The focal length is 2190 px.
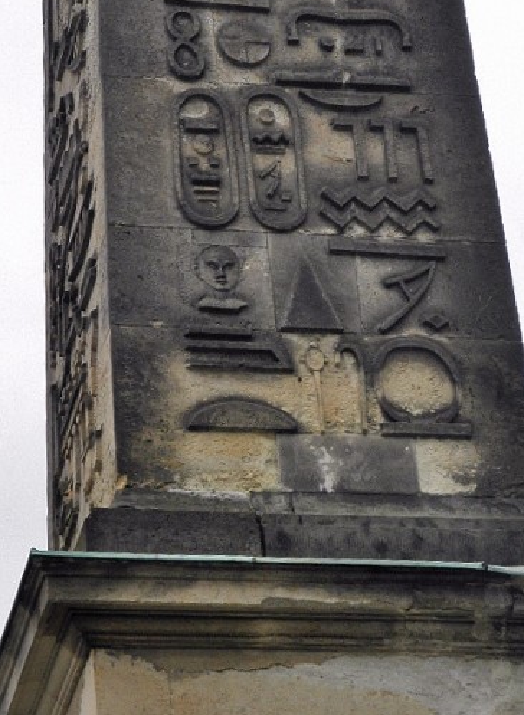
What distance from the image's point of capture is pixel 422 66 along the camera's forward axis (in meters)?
7.80

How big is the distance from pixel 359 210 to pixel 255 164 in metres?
0.39

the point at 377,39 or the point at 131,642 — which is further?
the point at 377,39

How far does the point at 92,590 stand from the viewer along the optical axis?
621 cm

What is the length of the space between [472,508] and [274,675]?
90cm

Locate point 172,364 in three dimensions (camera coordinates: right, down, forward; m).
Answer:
(-0.29, 0.02, 7.00)

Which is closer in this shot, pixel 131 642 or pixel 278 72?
pixel 131 642

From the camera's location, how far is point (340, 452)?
6951 millimetres

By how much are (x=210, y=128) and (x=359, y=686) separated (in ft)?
6.75

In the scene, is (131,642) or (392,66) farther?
(392,66)

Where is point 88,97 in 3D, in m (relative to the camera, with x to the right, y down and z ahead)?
(-0.62, -0.93, 7.77)

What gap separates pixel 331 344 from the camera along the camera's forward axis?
282 inches

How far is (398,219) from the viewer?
24.6 ft

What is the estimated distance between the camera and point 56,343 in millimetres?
8503

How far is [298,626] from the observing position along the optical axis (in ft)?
20.9

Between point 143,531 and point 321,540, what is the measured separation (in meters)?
0.54

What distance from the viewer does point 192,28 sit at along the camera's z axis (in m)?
7.61

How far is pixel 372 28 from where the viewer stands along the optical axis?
25.6ft

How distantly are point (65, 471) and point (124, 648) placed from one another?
6.06 feet

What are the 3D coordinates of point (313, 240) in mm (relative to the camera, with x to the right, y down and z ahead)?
(171, -391, 7350)

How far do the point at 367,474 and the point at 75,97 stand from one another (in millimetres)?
2081
